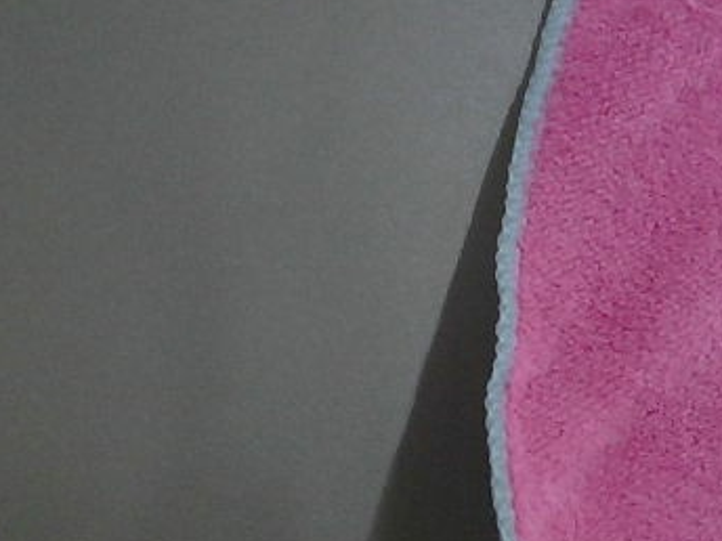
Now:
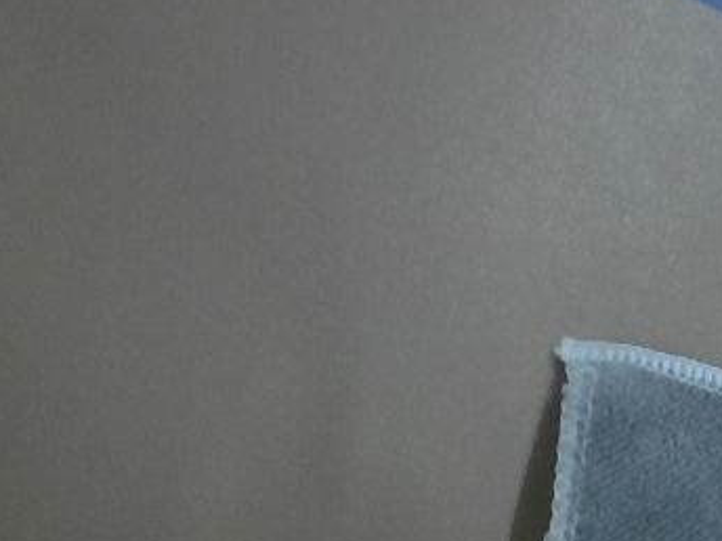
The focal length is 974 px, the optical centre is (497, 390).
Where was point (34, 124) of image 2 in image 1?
out of view
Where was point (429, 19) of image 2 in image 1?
out of view
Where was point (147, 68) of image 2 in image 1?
out of view
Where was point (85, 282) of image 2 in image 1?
out of view
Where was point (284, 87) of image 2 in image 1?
out of view
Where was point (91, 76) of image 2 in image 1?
out of view
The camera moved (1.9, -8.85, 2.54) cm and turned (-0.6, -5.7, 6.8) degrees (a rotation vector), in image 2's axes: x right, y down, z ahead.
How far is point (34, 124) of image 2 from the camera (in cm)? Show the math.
Same point in image 1: out of view, so can't triangulate
Depth by eye ≈ 17.9 cm
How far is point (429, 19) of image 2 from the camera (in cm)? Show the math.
Same point in image 1: out of view, so can't triangulate
Depth by eye ≈ 20.9 cm
